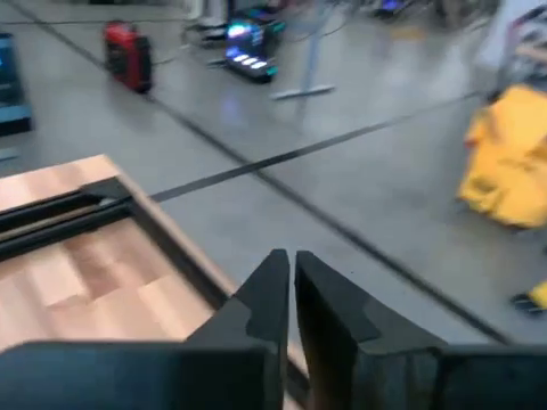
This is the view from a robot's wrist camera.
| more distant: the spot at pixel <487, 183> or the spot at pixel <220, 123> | The spot at pixel <220, 123>. |
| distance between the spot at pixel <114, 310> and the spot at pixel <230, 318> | 0.38 meters. |
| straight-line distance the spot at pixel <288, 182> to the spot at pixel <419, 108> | 1.97 meters. |
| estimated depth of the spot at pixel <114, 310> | 0.40 meters. |
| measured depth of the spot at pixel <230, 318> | 0.07 meters. |
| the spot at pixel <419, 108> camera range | 3.38 meters. |
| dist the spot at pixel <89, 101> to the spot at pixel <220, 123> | 0.94 meters. |
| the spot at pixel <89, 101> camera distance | 2.54 meters. |
